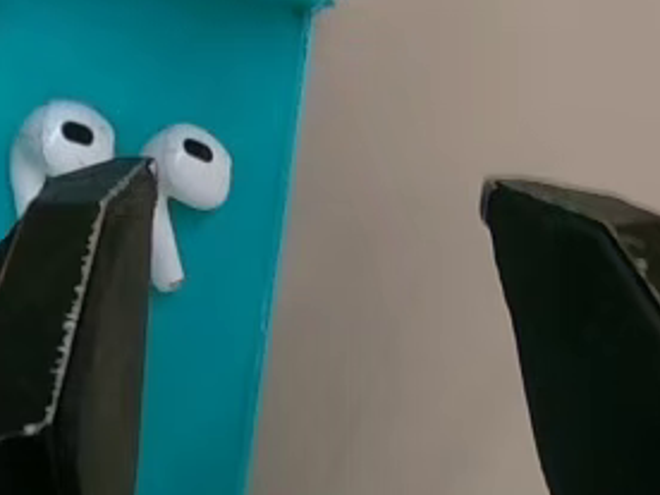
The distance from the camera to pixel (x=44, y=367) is 6.3 cm.
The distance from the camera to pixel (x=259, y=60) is 16.7 cm.
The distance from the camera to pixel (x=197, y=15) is 16.2 cm.
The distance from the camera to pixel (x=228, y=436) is 17.6 cm.
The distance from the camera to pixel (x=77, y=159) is 15.3 cm.
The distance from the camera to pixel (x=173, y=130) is 16.1 cm.
